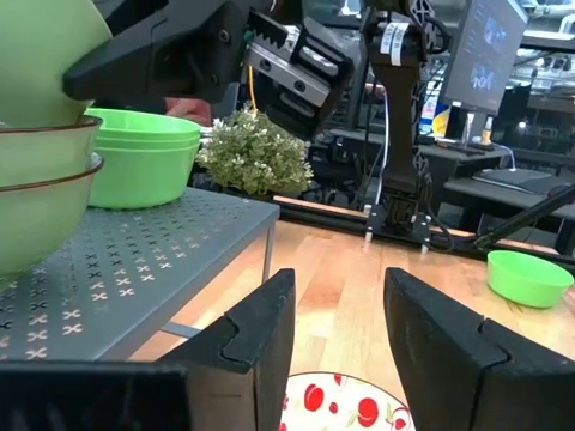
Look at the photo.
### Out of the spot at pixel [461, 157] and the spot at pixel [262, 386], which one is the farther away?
The spot at pixel [461, 157]

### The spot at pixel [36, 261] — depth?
16.8 centimeters

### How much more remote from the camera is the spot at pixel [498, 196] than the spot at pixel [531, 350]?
89.5 centimeters

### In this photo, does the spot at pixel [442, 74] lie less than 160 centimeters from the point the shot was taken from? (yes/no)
Yes

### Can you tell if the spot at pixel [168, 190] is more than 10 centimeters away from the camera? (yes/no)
Yes

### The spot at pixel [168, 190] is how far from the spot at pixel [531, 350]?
28.5 centimeters

